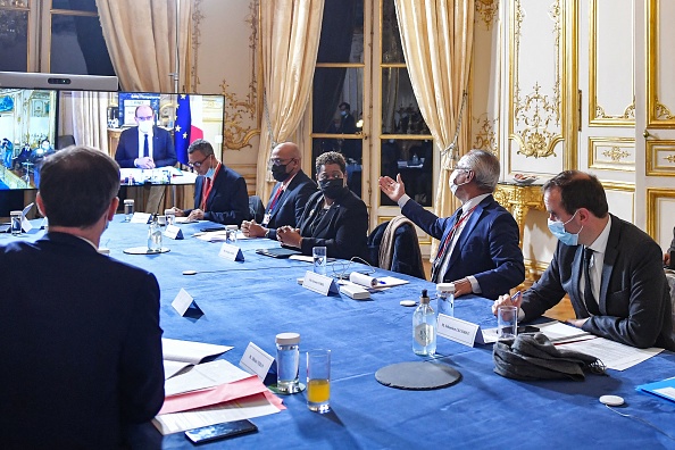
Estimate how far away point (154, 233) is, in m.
4.25
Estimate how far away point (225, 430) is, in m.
1.67
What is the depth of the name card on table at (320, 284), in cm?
314.3
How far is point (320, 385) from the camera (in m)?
1.81
